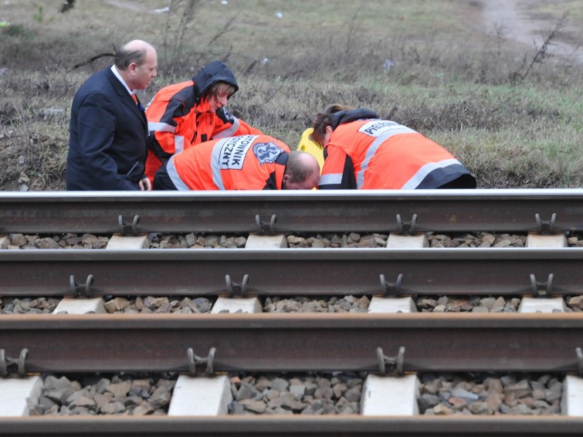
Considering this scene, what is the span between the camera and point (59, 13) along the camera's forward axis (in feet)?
121

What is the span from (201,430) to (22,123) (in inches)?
347

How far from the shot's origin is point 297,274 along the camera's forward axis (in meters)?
9.10

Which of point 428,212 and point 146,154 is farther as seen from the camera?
point 146,154

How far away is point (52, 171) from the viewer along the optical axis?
45.2 ft

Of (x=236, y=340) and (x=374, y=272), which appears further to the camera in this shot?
(x=374, y=272)

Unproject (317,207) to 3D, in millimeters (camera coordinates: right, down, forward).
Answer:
(156, -67, 10602)

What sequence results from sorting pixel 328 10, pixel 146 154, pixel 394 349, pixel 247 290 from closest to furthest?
pixel 394 349, pixel 247 290, pixel 146 154, pixel 328 10

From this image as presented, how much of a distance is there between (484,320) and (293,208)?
10.6ft

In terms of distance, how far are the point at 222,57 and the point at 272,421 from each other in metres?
20.6

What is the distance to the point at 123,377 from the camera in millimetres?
7653

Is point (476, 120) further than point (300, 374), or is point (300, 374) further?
point (476, 120)

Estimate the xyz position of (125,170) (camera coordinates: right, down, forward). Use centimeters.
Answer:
(-119, -35, 1275)

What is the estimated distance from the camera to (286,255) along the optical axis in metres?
9.10

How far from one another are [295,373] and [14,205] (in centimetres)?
373

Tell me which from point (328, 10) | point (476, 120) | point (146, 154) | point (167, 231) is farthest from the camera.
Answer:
point (328, 10)

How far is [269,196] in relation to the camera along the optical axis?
1067cm

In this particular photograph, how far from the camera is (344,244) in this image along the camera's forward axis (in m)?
10.3

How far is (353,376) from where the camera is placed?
24.7 feet

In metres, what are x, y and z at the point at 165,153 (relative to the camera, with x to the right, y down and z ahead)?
(-0.98, -0.51, 13.87)

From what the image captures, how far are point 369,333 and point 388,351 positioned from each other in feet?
0.42

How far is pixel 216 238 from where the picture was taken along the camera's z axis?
10.6 meters

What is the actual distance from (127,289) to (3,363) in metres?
1.64
